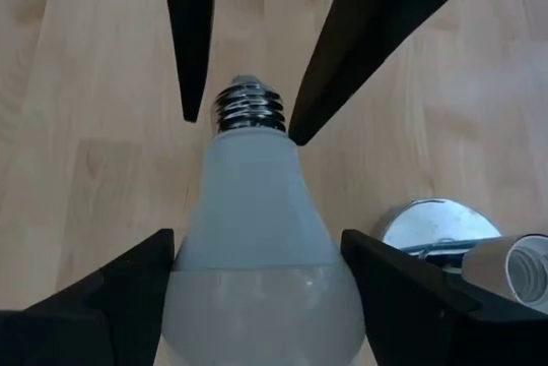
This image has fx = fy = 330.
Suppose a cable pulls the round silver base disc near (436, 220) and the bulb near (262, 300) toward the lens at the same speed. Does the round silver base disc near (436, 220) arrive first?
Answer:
No
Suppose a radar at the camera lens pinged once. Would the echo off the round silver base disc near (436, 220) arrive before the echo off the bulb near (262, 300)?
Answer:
No
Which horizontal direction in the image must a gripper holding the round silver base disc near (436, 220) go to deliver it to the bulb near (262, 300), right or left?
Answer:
Left
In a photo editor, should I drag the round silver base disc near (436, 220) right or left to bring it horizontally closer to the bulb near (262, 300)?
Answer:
Left
